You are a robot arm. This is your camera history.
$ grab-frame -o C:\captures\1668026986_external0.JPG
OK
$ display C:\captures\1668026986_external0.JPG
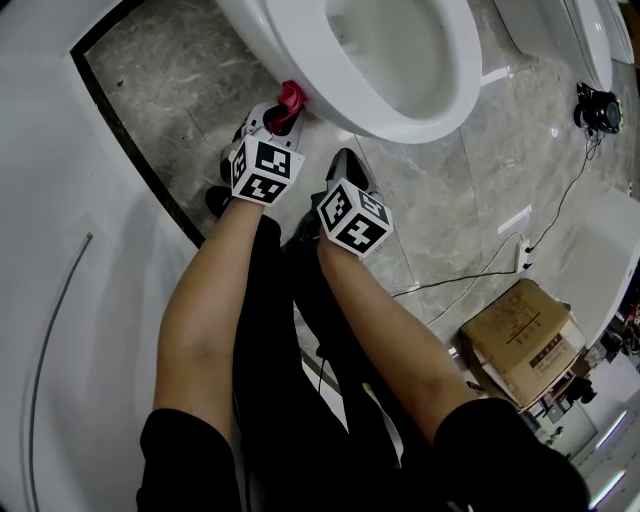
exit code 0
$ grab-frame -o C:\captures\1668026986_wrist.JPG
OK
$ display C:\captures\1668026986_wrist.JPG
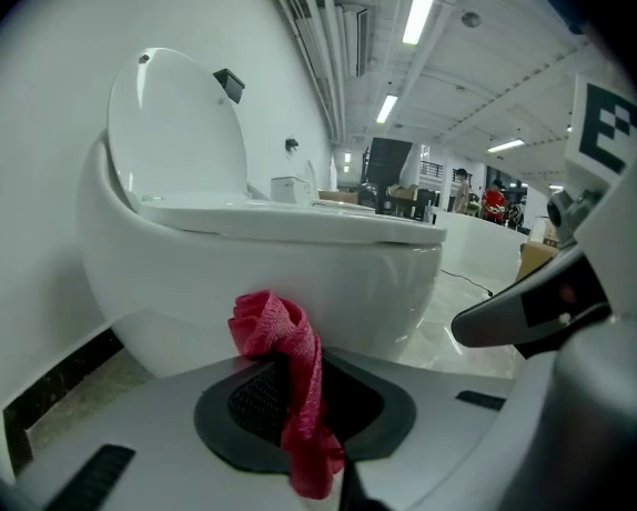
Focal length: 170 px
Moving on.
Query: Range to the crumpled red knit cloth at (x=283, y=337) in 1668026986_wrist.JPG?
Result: ~0.079 meters
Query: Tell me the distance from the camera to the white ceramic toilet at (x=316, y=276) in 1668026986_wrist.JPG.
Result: ~0.108 meters
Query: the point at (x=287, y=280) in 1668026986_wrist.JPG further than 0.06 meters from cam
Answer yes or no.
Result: Yes
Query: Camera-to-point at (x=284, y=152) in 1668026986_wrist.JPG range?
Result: ~1.463 meters
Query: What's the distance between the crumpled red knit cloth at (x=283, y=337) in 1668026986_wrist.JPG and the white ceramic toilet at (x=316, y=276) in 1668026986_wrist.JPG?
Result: ~0.044 meters
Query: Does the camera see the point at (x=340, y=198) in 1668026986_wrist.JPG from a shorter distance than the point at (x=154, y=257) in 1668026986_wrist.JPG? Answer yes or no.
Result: No
